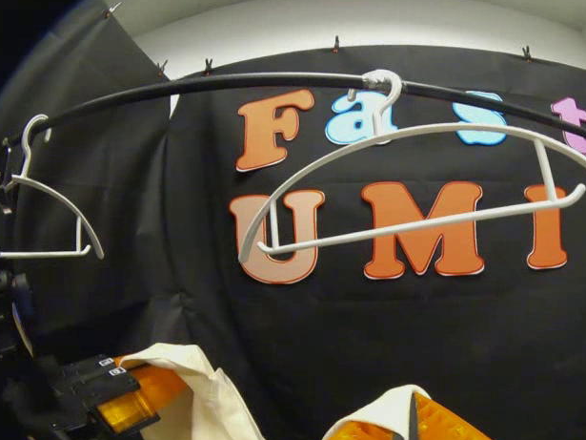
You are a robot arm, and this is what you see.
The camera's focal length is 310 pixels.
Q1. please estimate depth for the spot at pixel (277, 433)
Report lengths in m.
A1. Approximately 0.891 m.

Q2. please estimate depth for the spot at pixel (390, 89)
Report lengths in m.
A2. Approximately 0.306 m.

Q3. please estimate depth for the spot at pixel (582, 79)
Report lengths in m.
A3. Approximately 0.804 m.

